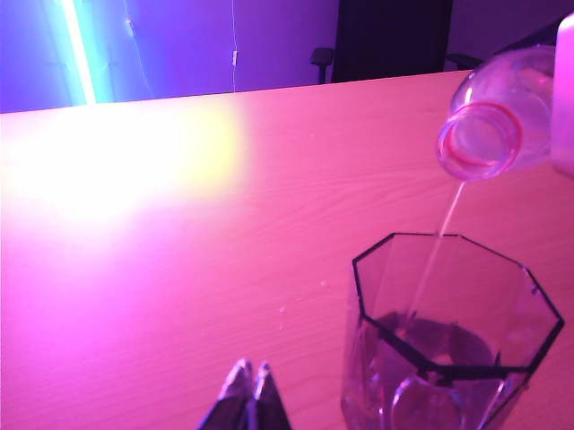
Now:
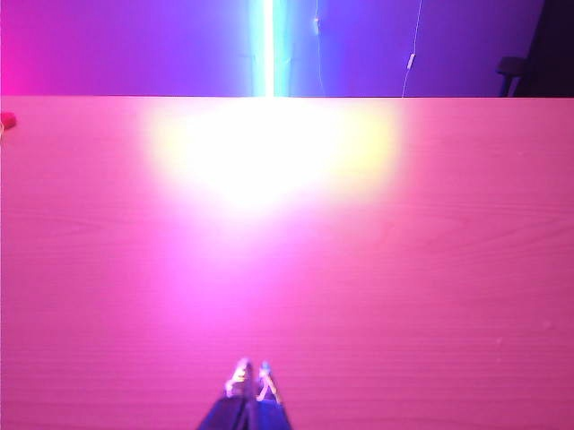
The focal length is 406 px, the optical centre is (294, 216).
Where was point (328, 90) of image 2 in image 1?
[156, 91]
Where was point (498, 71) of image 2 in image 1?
[311, 61]
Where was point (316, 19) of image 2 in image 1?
[128, 20]
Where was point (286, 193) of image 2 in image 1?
[79, 211]
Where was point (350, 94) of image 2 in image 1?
[181, 95]
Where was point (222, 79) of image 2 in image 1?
[31, 92]
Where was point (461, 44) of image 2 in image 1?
[277, 38]
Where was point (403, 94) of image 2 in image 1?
[234, 89]
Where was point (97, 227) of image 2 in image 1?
out of view
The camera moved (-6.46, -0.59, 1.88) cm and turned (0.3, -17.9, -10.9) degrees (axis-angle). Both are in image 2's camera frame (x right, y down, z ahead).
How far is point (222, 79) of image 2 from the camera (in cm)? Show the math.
In image 1: (31, 92)
Lens distortion: small
Corrected for the turn = (31, 92) rotated by (-0.3, 17.9, 10.9) degrees = (208, 79)
Parallax in x = 208 - 222 = -14 px
Pixels from centre = 208 - 294 = -86 px
Depth = (focal length * move right - pixels from centre * move ahead) / parallax = (406 * (-6.46) - (-86) * 1.88) / (-14) = (-2622.76 - (-161.68)) / (-14) = -2461.08 / (-14) = 175.8 cm
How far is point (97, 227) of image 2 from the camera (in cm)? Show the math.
In image 1: out of view, so can't triangulate
Depth by eye ≈ 37.3 cm
